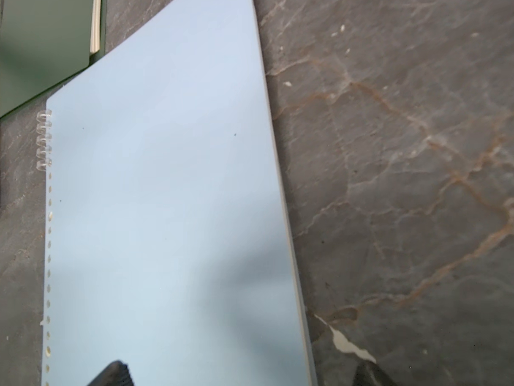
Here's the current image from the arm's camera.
After a left-right mirror of this image, would the dark green notebook at (44, 46) sit in the right or left half?
Options: right | left
right
Which of the gripper's sides, right or left, faces away from the dark green notebook at (44, 46) from the wrist camera's view?
Options: left | right
right
